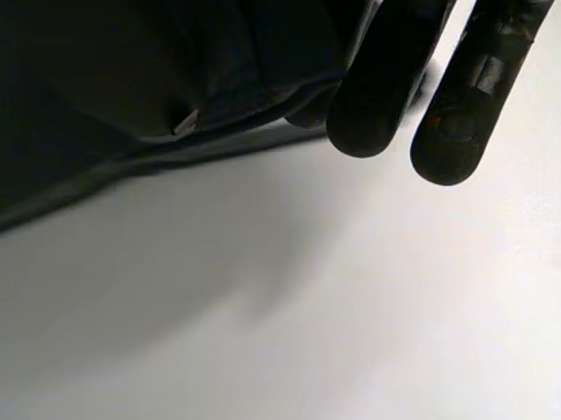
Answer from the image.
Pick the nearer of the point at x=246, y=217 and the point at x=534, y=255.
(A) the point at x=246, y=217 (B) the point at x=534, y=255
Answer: A
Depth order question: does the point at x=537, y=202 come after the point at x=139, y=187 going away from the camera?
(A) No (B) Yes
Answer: B
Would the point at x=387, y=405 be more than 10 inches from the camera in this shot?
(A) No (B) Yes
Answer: A
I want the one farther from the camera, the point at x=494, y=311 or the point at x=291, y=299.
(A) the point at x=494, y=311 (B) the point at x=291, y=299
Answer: A
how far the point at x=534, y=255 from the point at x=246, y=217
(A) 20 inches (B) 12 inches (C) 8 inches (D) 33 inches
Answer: C
